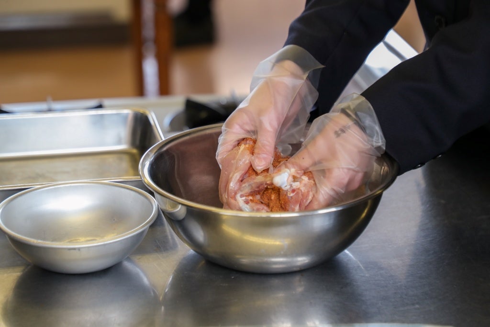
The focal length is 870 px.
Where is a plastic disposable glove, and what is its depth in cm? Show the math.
Location: (267, 116)
Edges: (220, 197), (306, 51)
Size in pixels = √((306 − 220)² + (197 − 51)²) = 169 px
Physical size ≈ 20.7 cm
Distance = focal length × physical size / size in pixels = 870 × 20.7 / 169 = 106.6 cm
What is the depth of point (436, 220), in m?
1.147
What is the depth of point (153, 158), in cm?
104.3
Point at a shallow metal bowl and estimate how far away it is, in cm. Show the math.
Location: (249, 231)
Edges: (143, 181), (356, 236)
Size in pixels = √((356 − 143)² + (236 − 181)²) = 220 px
Physical size ≈ 24.3 cm
Distance = focal length × physical size / size in pixels = 870 × 24.3 / 220 = 96.1 cm
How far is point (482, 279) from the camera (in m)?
1.011
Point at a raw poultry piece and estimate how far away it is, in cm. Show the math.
Location: (264, 184)
Edges: (222, 175), (312, 197)
Size in pixels = √((312 − 222)² + (197 − 175)²) = 93 px
Physical size ≈ 10.5 cm
Distance = focal length × physical size / size in pixels = 870 × 10.5 / 93 = 98.2 cm
